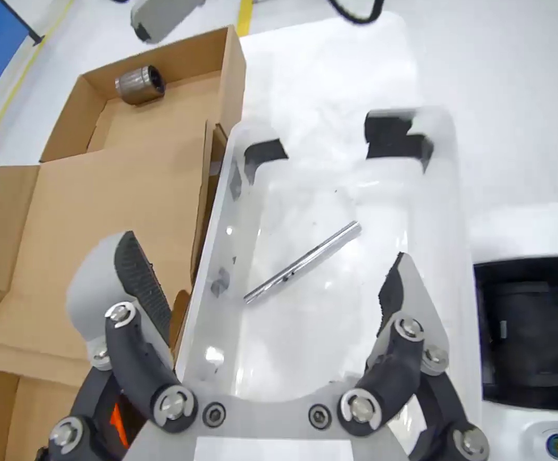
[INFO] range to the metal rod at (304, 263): 11 inches
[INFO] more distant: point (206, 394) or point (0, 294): point (0, 294)
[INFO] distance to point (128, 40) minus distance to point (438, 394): 75 inches
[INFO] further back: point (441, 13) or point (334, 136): point (441, 13)
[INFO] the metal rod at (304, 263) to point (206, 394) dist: 9 inches
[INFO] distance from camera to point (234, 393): 10 inches
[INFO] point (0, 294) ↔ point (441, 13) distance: 81 inches
